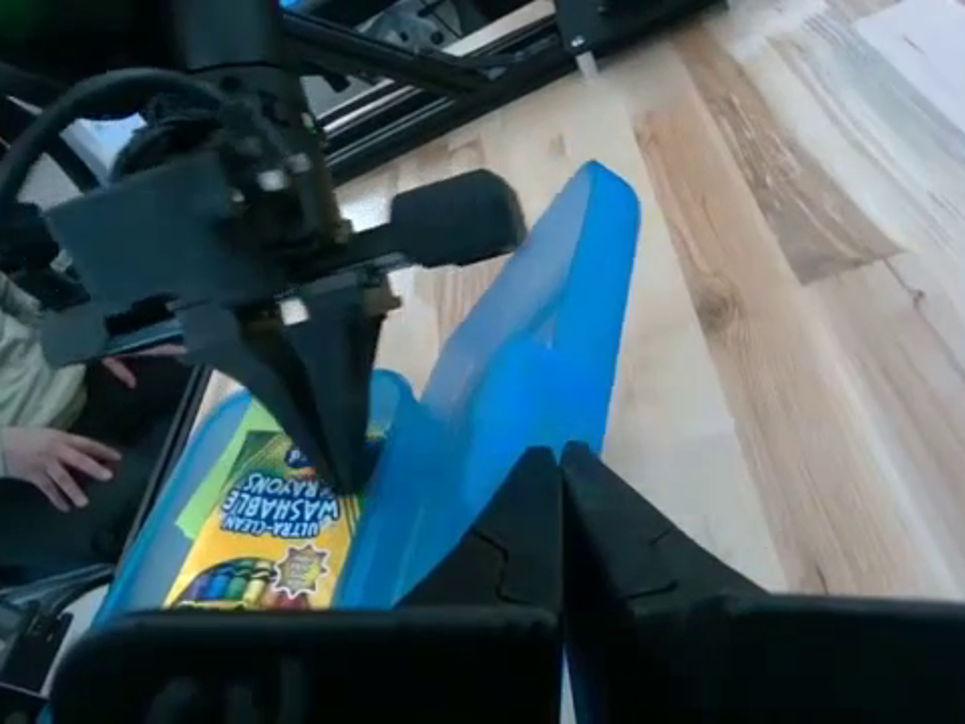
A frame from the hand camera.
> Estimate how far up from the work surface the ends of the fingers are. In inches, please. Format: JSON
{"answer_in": 5.1}
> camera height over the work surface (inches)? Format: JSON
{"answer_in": 8.6}
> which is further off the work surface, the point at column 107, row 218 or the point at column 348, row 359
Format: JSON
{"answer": "point at column 107, row 218"}
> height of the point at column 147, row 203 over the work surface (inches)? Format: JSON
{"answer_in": 6.7}
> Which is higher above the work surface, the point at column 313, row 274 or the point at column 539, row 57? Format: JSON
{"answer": "point at column 313, row 274"}
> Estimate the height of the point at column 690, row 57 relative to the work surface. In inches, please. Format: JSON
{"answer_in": 0.0}
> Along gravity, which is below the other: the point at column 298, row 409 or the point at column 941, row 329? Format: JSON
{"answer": "point at column 941, row 329"}
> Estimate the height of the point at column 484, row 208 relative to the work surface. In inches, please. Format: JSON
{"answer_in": 4.4}
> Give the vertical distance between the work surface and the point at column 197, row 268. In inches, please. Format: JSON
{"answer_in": 6.0}
